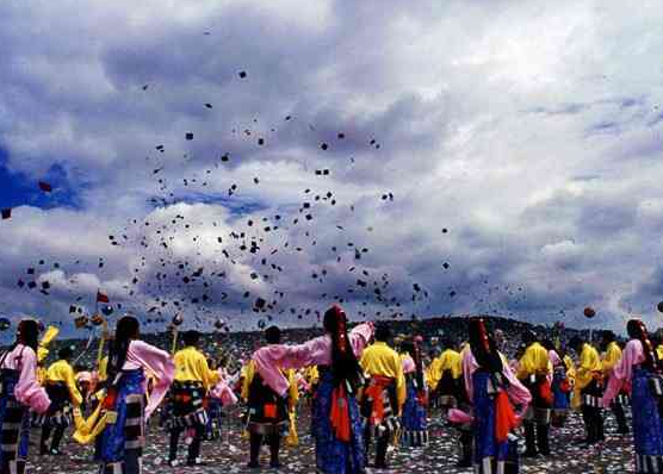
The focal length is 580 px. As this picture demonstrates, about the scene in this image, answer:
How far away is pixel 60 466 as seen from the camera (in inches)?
519

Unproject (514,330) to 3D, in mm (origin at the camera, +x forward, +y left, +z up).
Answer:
(55445, -16992, -8766)

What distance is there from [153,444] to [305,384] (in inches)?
390

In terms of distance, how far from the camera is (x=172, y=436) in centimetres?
1346

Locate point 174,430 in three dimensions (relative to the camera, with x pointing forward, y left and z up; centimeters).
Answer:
(1310, 357, -440)

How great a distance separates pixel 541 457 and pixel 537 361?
84.5 inches

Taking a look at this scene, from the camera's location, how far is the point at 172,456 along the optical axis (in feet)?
43.9

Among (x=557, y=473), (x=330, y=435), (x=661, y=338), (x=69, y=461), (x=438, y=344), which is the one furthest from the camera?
(x=438, y=344)

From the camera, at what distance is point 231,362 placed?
4316 cm

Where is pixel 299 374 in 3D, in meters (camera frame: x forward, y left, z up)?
(25.14, 1.40, -5.96)

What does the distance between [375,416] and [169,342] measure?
188 ft

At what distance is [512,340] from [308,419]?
33.0 meters

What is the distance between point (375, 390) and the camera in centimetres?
1177

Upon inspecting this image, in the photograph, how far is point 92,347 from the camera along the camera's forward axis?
217ft

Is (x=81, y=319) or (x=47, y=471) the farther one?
(x=81, y=319)

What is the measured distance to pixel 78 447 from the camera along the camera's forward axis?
17.0 metres

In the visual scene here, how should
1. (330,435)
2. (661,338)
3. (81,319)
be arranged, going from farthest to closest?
(661,338) → (81,319) → (330,435)

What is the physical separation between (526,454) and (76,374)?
48.3 ft

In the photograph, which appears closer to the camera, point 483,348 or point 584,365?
point 483,348

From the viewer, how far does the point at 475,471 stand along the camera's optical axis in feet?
33.3

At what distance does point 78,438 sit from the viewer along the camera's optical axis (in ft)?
30.9

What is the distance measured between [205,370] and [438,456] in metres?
6.09

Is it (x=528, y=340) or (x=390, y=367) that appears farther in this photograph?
(x=528, y=340)
